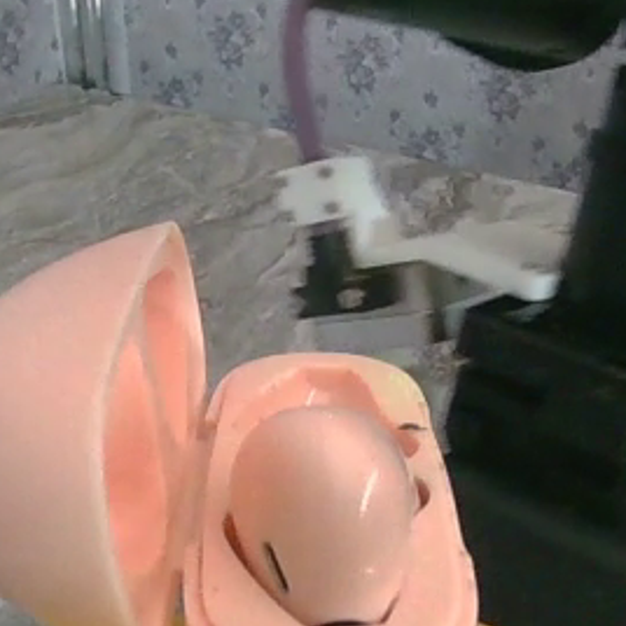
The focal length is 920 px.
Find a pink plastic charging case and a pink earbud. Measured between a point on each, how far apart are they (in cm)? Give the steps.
Pink plastic charging case: pixel (80, 454), depth: about 5.8 cm
Pink earbud: pixel (321, 482), depth: about 5.8 cm
Offset in the image plane: about 1.5 cm
Depth offset = 5.8 - 5.8 = 0.0 cm
Distance = sqrt(offset in the image plane^2 + depth offset^2) = sqrt(1.5^2 + 0.0^2) = 1.5 cm
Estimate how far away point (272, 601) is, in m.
0.061
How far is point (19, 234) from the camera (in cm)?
54.1
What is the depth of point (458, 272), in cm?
22.5
